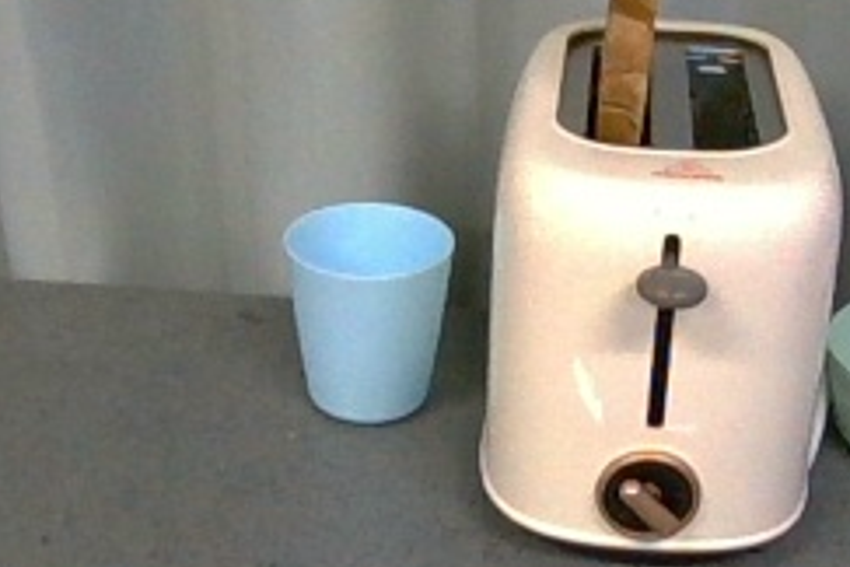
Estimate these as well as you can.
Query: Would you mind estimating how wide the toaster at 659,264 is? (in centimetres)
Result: Somewhere near 12.6 centimetres.
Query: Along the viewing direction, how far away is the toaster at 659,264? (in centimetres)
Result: That's 49.0 centimetres.
